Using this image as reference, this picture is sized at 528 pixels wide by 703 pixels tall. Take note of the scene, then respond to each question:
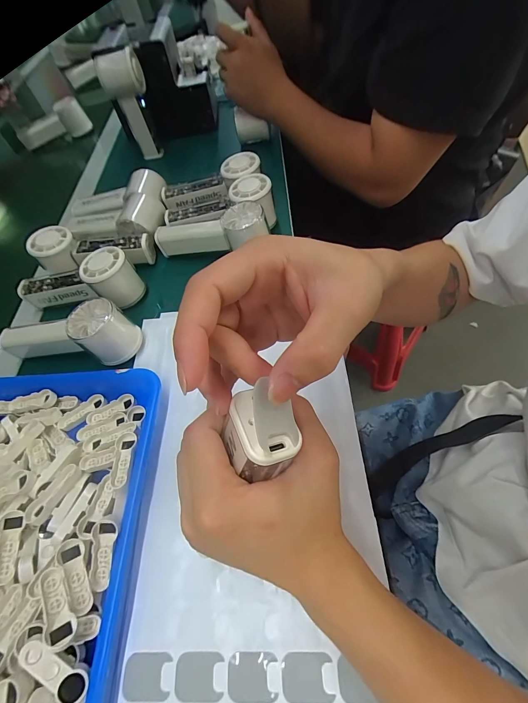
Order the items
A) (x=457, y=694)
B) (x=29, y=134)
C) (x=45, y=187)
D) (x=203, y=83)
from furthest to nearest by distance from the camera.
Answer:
(x=45, y=187), (x=29, y=134), (x=203, y=83), (x=457, y=694)

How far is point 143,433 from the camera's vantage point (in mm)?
299

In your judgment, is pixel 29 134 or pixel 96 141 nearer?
pixel 29 134

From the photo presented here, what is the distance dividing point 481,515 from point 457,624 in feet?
0.38

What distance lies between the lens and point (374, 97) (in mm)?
406

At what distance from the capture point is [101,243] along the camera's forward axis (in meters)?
0.43

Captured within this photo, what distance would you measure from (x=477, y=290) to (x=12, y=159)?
4.487 feet

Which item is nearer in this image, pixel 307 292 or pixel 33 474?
pixel 307 292

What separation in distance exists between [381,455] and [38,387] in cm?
43.3

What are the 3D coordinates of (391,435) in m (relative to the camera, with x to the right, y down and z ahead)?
(0.179, 0.118, 0.441)

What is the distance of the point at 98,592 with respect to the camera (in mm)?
236

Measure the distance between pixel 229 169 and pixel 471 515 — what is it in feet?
1.71

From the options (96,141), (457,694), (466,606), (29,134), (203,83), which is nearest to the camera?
(457,694)

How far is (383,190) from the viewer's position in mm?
437

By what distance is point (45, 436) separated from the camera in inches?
12.51

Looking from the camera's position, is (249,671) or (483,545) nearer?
(249,671)

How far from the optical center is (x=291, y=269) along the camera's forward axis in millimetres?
149

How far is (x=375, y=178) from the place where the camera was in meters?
0.42

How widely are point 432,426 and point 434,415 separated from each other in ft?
0.07

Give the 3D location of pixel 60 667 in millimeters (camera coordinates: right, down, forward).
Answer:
(-133, 207, 205)

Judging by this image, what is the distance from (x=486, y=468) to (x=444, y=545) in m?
0.11

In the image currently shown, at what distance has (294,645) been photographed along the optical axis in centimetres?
21.7

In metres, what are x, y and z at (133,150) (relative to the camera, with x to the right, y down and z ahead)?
(-0.252, -0.391, 0.608)
